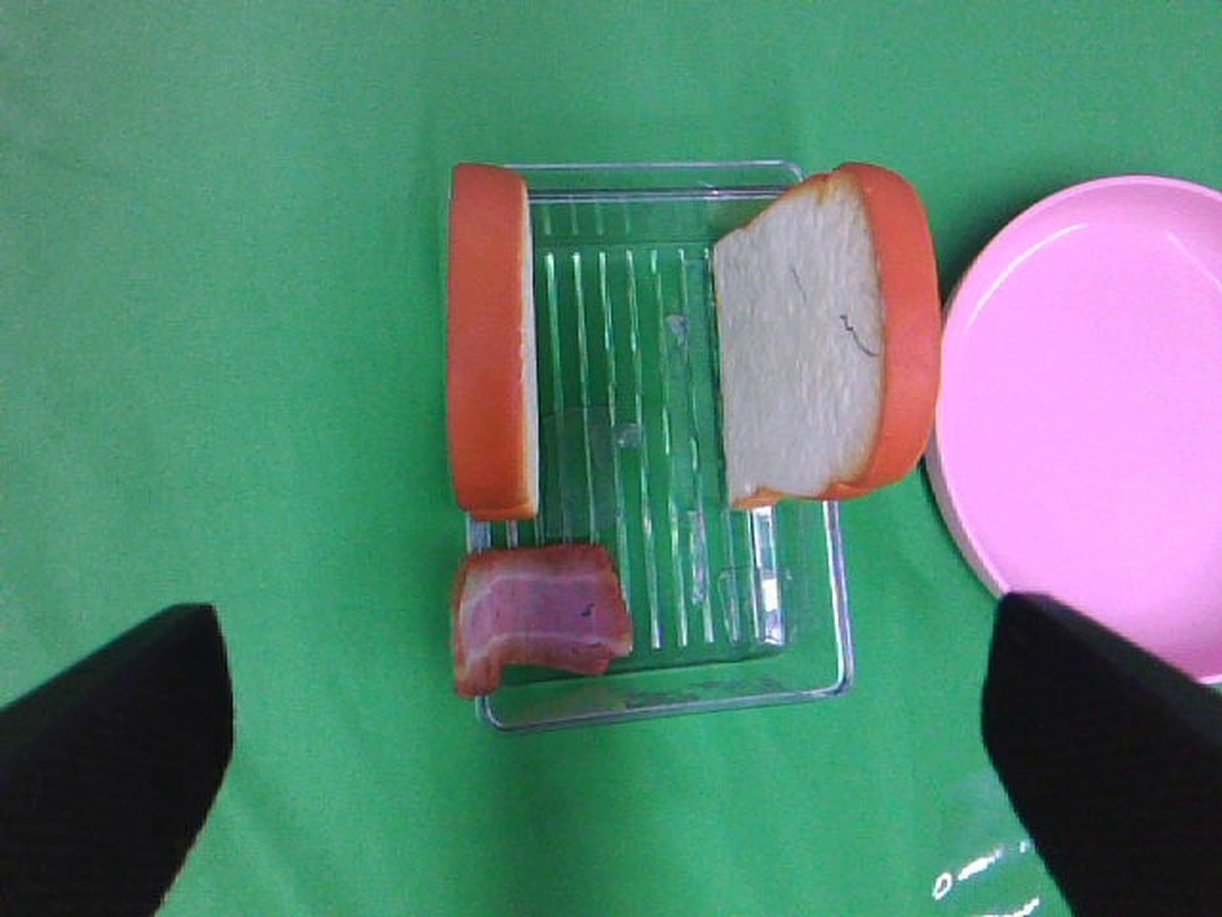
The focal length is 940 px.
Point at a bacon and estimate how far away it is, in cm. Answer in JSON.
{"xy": [531, 606], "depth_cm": 36.3}
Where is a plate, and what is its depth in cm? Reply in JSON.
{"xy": [1075, 453], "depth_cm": 40.8}
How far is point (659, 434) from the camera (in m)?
0.38
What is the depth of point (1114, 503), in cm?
40.9
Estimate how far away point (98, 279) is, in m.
0.35
